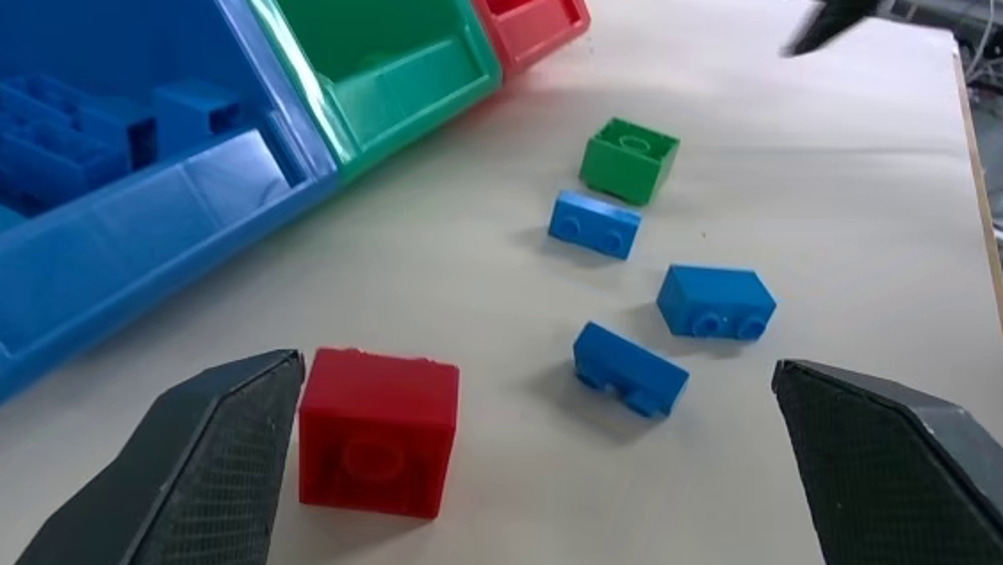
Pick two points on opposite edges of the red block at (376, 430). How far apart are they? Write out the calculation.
Actual size ≈ 3.5 cm
Opposite edges: (366, 510), (386, 355)
Size in the image = √((386 − 366)² + (510 − 355)²) = 156 px
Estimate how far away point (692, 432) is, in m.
0.189
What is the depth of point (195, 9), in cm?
19.4
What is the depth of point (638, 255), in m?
0.260
